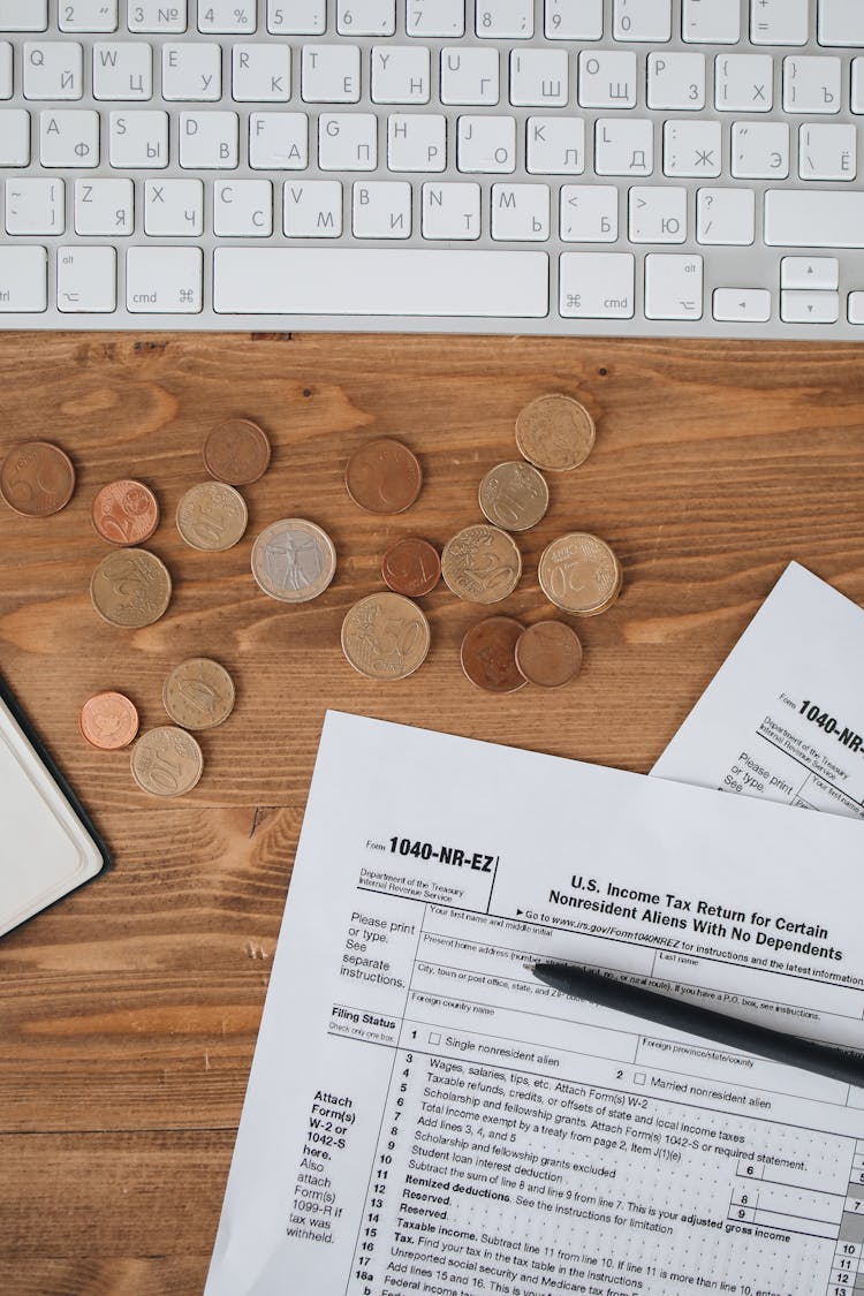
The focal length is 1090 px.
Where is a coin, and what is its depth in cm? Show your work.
Pixel: (385, 636)
Endpoints: (342, 622), (427, 651)
Size in pixels = sqrt((427 - 342)^2 + (651 - 622)^2) = 90 px
Real size ≈ 2.5 cm
Depth = focal length * real size / size in pixels = 1090 * 2.5 / 90 = 30.3 cm
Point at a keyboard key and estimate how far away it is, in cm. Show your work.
Pixel: (380, 281)
Endpoints: (214, 279), (548, 283)
Size in pixels = sqrt((548 - 214)^2 + (283 - 279)^2) = 334 px
Real size ≈ 9.0 cm
Depth = focal length * real size / size in pixels = 1090 * 9.0 / 334 = 29.4 cm
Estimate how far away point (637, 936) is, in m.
0.300
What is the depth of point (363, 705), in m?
0.302
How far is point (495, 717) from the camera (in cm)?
30.2
